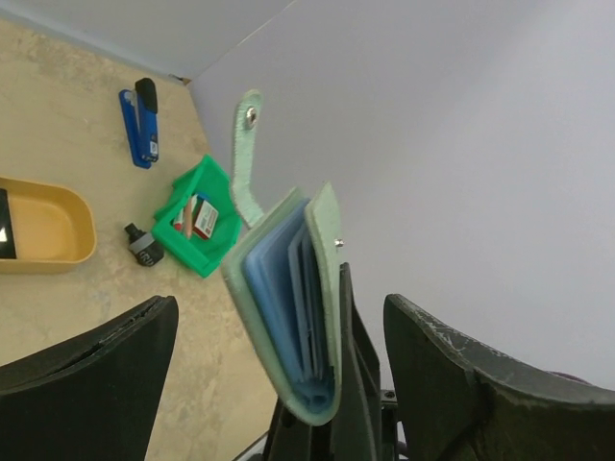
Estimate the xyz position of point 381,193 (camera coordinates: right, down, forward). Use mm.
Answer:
(132, -66, 746)

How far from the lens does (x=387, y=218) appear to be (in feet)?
2.434

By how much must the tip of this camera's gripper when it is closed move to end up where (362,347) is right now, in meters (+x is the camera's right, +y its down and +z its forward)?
(0.043, 0.043, 0.098)

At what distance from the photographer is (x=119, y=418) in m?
0.097

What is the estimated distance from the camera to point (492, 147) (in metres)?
0.667

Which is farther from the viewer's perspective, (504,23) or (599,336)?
(504,23)

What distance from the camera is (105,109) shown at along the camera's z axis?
67.0 centimetres

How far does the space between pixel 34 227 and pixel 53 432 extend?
0.506m

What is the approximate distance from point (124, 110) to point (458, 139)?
56.7 centimetres

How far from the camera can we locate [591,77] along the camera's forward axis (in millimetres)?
615

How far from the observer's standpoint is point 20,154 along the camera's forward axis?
20.32 inches

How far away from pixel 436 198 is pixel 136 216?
0.491m

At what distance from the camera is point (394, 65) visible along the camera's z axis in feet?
2.404

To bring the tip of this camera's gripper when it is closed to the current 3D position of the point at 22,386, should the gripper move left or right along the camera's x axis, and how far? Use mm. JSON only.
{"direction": "left", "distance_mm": 36}

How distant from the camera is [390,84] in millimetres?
736

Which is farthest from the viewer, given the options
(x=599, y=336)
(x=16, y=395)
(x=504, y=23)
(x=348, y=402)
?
(x=504, y=23)

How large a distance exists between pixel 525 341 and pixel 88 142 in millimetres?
743

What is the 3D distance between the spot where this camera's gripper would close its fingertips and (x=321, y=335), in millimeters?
21

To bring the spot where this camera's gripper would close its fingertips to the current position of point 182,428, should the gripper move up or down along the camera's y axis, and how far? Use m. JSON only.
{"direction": "down", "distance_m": 0.247}

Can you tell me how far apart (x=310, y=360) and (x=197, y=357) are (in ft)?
1.739

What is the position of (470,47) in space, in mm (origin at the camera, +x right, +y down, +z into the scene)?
(266, -299, 679)

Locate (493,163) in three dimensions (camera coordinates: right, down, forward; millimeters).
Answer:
(298, -107, 667)

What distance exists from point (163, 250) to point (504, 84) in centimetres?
60.5

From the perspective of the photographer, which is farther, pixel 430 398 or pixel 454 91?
pixel 454 91

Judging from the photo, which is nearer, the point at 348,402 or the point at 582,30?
the point at 348,402

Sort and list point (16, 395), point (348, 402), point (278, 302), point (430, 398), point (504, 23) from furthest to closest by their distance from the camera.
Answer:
point (504, 23) > point (348, 402) > point (278, 302) > point (430, 398) > point (16, 395)

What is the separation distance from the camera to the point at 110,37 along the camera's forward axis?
0.724 metres
